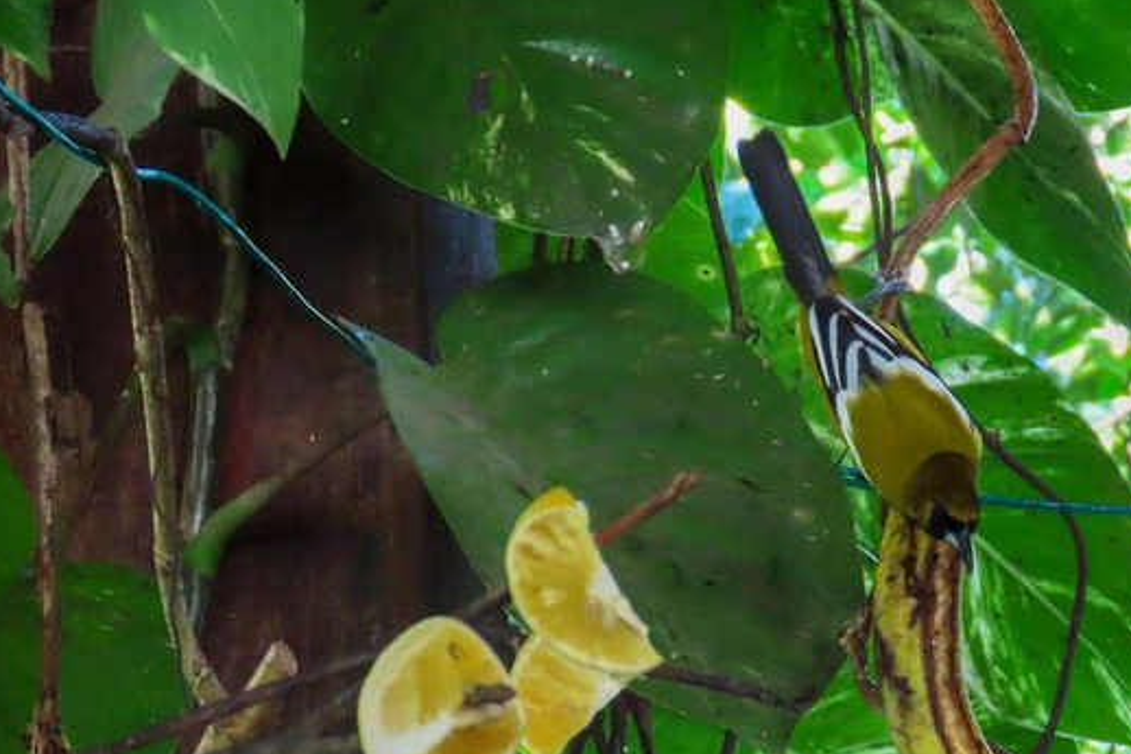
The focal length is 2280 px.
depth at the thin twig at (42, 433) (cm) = 89.1
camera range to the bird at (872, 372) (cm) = 97.0
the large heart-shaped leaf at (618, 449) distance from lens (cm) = 92.1
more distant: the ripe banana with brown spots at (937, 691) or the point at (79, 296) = point at (79, 296)
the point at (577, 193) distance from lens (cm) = 93.6
